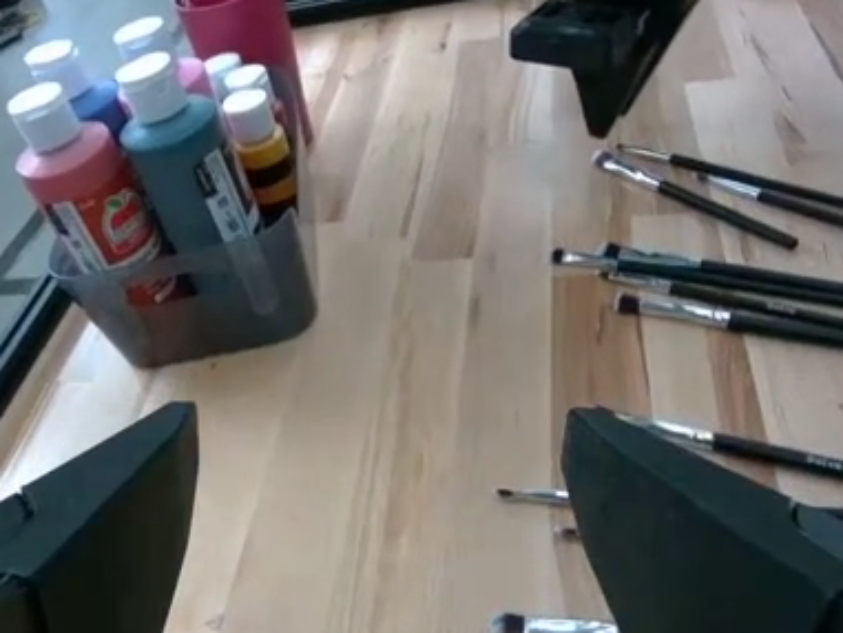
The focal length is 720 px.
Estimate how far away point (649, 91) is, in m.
0.501
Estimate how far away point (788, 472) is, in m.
0.289
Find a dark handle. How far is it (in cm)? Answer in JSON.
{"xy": [813, 463], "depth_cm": 28.5}
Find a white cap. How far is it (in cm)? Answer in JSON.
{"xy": [40, 111], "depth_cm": 33.1}
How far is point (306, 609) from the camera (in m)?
0.302
